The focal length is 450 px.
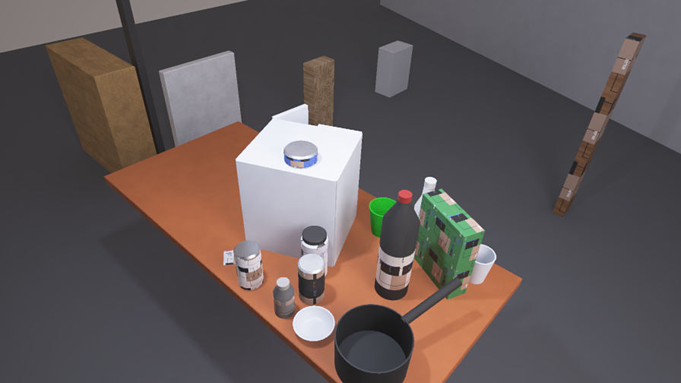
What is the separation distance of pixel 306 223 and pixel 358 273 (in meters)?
0.202

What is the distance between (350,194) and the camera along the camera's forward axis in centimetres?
125.3

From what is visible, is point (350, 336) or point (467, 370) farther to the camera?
point (467, 370)

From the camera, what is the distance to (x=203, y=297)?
76.97 inches

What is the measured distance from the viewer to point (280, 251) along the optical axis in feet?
4.118

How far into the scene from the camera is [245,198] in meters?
1.176

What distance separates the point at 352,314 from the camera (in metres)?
1.012

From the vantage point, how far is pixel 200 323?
6.065ft

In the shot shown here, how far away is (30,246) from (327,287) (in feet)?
5.820

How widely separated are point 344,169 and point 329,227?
0.519ft

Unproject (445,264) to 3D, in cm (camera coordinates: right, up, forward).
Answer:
(26.3, -18.5, 112.2)

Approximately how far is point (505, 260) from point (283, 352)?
1.169m

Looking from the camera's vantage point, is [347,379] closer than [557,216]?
Yes

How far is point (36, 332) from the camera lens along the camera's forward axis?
178.7cm

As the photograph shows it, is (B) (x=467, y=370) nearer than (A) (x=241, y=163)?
No

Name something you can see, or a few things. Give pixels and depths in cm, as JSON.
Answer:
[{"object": "can", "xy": [311, 279], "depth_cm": 106.2}, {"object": "bottle", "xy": [283, 299], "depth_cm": 104.4}, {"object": "box", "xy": [447, 241], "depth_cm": 108.8}, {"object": "cup", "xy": [480, 268], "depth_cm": 115.0}]

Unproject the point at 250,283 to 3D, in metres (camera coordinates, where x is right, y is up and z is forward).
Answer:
(-0.229, -0.235, 1.135)

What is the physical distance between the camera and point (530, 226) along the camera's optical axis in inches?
94.89
